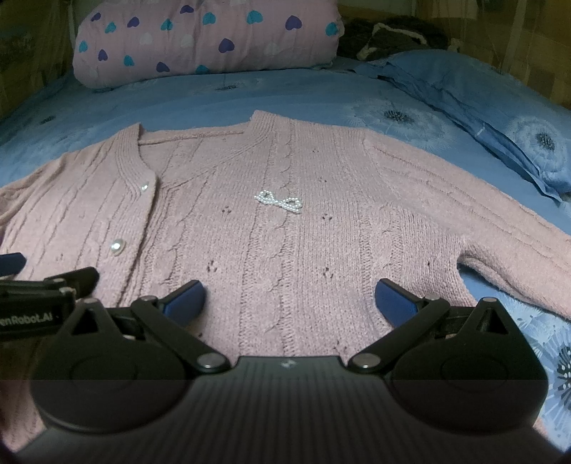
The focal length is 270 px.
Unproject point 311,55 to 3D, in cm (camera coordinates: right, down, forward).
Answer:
(5.8, -44.8, 61.5)

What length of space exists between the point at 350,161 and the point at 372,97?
285 millimetres

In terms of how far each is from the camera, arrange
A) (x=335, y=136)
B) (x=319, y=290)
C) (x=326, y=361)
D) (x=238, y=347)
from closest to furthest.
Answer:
(x=326, y=361) → (x=238, y=347) → (x=319, y=290) → (x=335, y=136)

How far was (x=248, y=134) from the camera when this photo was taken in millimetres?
286

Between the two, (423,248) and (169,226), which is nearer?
(423,248)

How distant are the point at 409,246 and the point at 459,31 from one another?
1.116 meters

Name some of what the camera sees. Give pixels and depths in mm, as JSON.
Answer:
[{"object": "heart-print rolled quilt", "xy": [207, 39], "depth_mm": 549}, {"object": "beaded bow", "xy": [279, 201], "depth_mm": 198}]

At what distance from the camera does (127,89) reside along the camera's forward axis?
602 millimetres

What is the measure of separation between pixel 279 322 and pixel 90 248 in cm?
15.3

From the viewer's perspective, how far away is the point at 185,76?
2.007 feet

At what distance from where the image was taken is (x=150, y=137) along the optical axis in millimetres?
298

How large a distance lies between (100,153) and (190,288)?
0.901ft

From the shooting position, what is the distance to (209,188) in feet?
0.695

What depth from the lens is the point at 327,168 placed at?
23.3cm

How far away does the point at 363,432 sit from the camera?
3.5cm

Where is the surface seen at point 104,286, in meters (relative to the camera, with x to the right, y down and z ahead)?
(-0.115, 0.040, 0.133)

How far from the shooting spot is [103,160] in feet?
0.864

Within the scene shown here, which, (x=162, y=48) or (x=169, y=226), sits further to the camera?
(x=162, y=48)
